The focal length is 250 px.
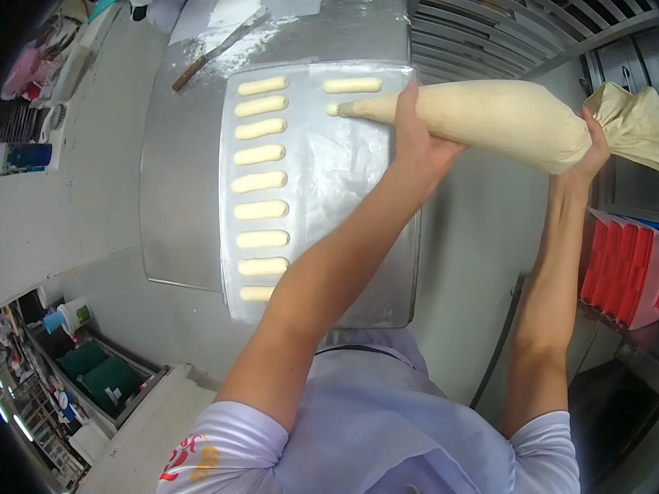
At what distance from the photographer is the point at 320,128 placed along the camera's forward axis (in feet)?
1.209

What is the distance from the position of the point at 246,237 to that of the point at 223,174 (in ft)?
0.380

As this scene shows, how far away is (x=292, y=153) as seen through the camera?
1.258 feet

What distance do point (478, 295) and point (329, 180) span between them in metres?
1.141

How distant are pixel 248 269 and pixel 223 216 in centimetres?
9.9

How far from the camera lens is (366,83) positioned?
337mm

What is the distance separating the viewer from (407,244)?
0.385 metres

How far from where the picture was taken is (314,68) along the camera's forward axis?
34.4 centimetres

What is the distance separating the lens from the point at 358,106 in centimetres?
34.9

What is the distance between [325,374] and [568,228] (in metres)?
0.385

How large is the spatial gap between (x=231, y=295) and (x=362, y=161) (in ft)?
1.062

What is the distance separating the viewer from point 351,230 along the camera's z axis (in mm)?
269

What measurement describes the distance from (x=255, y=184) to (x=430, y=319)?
1.295m

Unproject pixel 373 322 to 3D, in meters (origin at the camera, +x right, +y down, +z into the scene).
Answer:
(0.075, 0.131, 0.425)

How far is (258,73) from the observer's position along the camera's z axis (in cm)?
35.4

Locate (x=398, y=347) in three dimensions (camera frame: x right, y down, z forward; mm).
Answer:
(152, 226, 523)

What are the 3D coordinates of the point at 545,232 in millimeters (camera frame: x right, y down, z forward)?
(290, -21, 251)

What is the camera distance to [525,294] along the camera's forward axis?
278 mm
